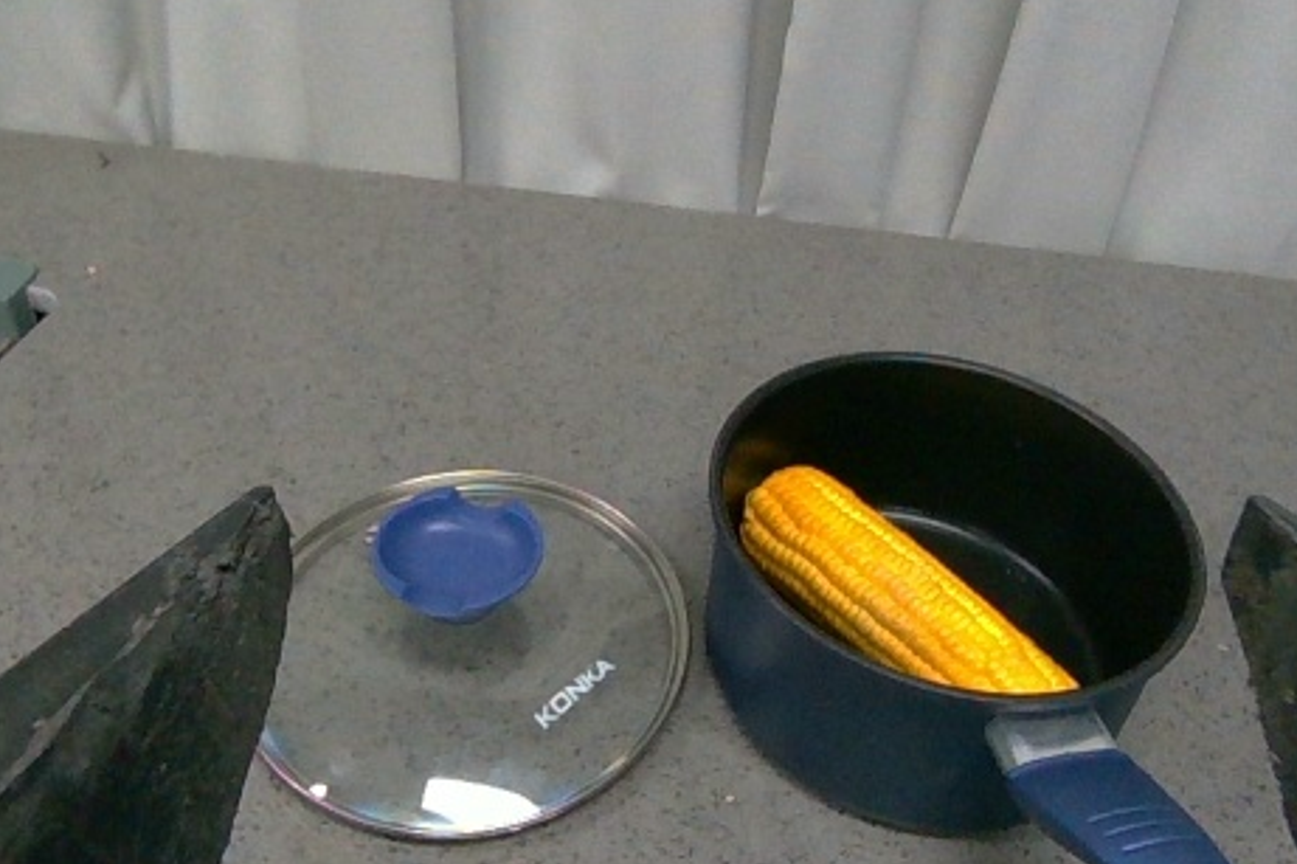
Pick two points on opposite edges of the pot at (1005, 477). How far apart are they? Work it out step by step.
Real span ≈ 15.5 cm
Edges: (945, 835), (1139, 447)
Apparent span = √((1139 - 945)² + (835 - 447)²) = 434 px
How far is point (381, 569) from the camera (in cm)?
39.4
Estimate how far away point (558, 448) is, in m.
0.533
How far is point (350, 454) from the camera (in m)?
0.523
